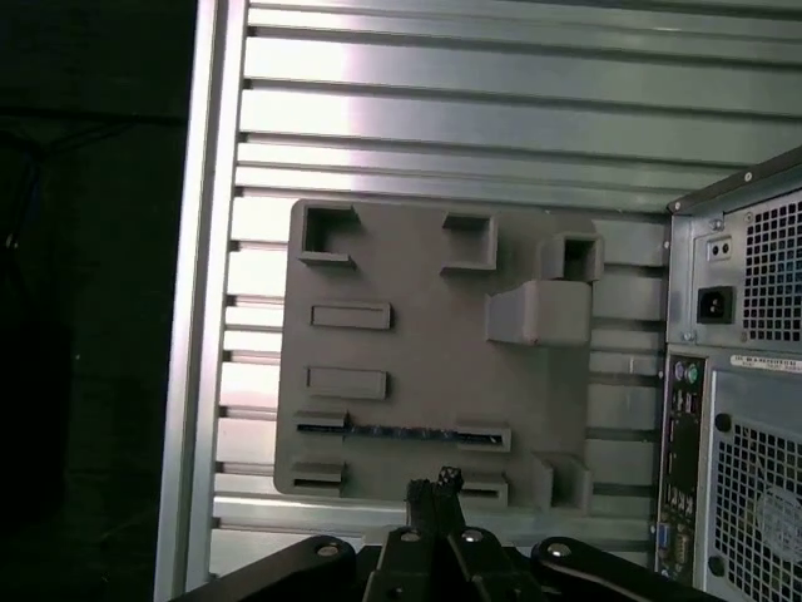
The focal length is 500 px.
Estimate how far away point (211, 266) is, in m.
0.357
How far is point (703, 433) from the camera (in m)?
0.297
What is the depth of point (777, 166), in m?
0.253
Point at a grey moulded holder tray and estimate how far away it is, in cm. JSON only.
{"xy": [435, 339], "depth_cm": 34.9}
